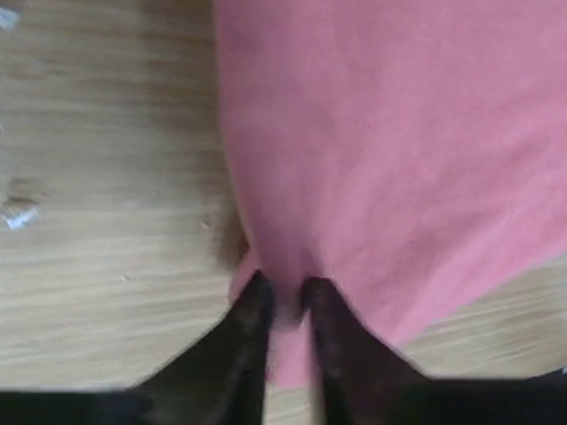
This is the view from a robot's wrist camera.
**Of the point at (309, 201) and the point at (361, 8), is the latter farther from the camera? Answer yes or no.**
no

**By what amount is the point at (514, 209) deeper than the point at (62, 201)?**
53mm

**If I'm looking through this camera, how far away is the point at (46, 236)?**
144mm

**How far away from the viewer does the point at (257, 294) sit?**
126mm

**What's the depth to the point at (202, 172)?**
150mm

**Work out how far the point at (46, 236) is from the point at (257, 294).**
53mm

